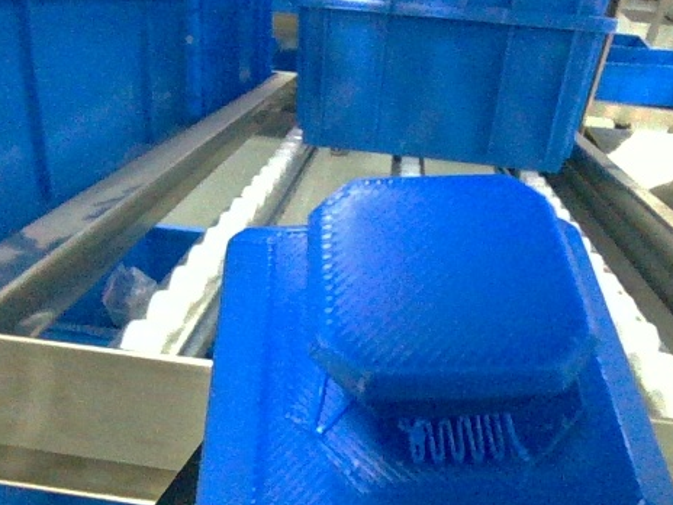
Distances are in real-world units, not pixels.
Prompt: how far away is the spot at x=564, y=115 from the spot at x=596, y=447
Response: ~680 mm.

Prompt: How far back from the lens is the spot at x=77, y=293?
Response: ~381 mm.

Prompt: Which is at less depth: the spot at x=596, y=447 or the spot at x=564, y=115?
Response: The spot at x=596, y=447.

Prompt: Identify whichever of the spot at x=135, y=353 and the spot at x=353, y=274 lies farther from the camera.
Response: The spot at x=135, y=353.

